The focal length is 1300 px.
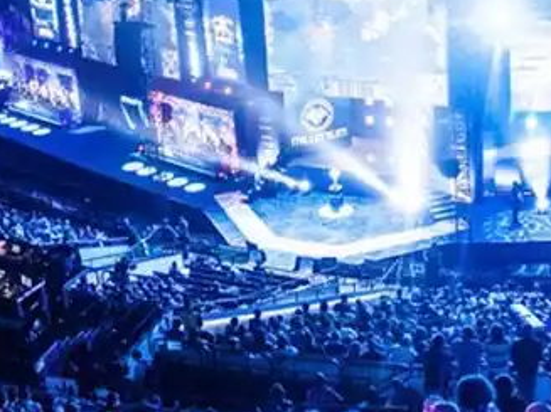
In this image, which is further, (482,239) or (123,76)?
(123,76)

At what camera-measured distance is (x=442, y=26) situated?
29762mm

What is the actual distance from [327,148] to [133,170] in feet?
15.5

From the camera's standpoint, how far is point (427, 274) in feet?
83.1

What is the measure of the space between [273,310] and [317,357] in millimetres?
5364

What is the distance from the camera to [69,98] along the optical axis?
118ft

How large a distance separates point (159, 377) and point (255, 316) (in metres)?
1.99

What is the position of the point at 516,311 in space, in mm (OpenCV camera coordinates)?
(3889, 1708, 20678)

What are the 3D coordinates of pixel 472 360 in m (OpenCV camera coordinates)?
(2.07, 1.63, 13.48)

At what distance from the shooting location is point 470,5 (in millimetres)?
28817

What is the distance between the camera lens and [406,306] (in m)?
20.5

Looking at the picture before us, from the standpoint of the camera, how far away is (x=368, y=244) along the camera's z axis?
27.2m

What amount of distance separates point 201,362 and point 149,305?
2.40 m

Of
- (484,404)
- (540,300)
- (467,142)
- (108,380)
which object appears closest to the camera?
(484,404)

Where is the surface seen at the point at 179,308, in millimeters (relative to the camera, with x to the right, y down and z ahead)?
(-1459, 1583, 20163)

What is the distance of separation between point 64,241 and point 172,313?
643 cm

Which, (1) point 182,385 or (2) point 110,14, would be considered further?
(2) point 110,14

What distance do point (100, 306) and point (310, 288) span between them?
5063mm

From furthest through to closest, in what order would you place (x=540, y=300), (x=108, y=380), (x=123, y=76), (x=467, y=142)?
(x=123, y=76)
(x=467, y=142)
(x=540, y=300)
(x=108, y=380)

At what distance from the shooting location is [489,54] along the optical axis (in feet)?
93.7

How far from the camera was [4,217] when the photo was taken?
2701 centimetres

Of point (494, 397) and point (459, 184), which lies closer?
point (494, 397)

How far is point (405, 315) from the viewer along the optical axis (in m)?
19.3
